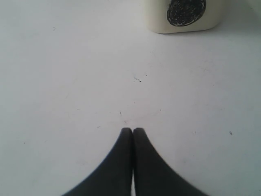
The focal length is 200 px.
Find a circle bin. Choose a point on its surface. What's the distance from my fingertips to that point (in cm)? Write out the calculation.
Where the fingertips would meet: pixel (132, 142), depth ~ 12.0 cm
Circle bin: pixel (185, 14), depth ~ 36.7 cm
Ahead = object depth - fingertip depth = 36.7 - 12.0 = 24.7 cm
Right of the fingertips ~ 10.0 cm
Down from the fingertips ~ -16.7 cm
Total distance = sqrt(ahead**2 + right**2 + down**2) = sqrt(24.7**2 + 10.0**2 + (-16.7)**2) = 31.4 cm
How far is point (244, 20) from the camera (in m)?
0.430
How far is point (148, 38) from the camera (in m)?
0.407
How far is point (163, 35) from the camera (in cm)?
40.8
